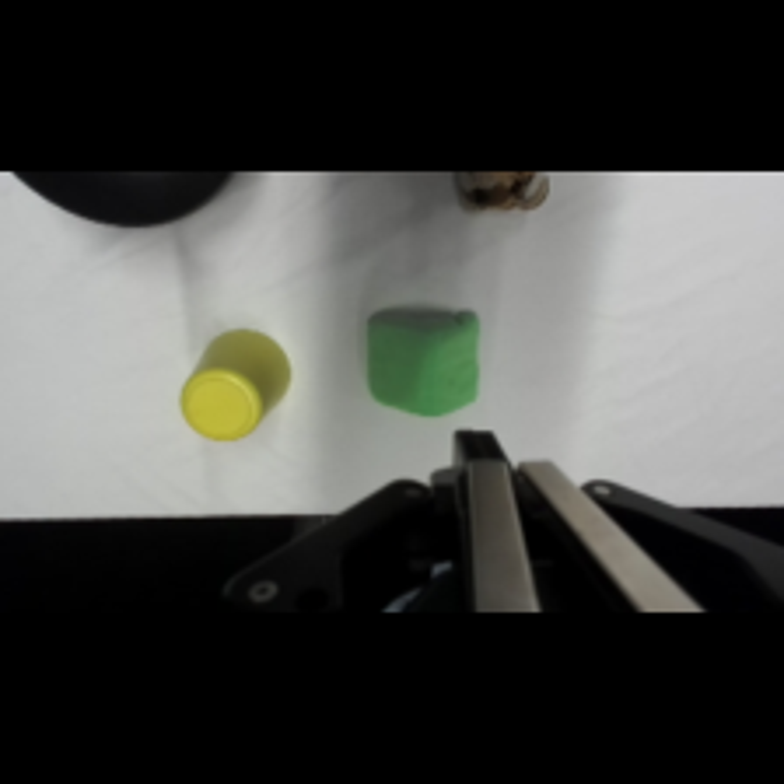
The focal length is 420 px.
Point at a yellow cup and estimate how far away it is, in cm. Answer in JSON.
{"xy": [232, 386], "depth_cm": 30.8}
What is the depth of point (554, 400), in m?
0.42
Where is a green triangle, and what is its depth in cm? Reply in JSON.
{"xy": [421, 358], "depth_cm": 35.1}
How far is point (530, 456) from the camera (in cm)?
43.9
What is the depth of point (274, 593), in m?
0.08
